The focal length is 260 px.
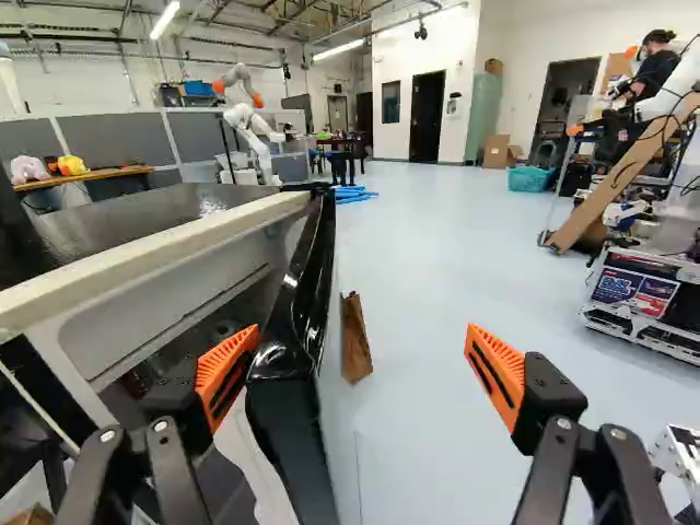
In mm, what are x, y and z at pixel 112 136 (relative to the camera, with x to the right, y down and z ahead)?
(-2246, -1246, 2279)

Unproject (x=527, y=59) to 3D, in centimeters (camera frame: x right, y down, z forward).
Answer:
(356.7, -461.5, 546.4)

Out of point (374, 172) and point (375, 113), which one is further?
point (375, 113)

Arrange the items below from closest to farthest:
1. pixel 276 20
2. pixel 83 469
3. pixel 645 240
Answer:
1. pixel 83 469
2. pixel 645 240
3. pixel 276 20

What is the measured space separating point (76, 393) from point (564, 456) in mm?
355

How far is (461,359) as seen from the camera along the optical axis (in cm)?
116.1

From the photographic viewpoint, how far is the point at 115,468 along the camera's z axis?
0.315 ft

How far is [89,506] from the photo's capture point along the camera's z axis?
7.6 cm

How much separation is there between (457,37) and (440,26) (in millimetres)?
521

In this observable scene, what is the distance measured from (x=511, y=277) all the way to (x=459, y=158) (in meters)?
5.714

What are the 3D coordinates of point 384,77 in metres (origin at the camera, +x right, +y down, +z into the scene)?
(0.625, -5.364, 7.026)

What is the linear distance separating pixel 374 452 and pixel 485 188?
4.400 meters

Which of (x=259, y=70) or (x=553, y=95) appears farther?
(x=259, y=70)

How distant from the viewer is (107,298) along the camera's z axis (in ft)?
0.765

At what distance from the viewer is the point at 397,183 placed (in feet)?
16.023

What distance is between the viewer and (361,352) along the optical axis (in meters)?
1.055

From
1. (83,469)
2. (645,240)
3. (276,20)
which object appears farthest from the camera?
(276,20)

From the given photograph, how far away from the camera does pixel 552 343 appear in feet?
4.008

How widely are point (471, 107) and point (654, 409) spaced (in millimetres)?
6643

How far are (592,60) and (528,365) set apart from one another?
7.733 metres

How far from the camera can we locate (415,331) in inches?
51.83

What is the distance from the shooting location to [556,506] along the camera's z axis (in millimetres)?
77
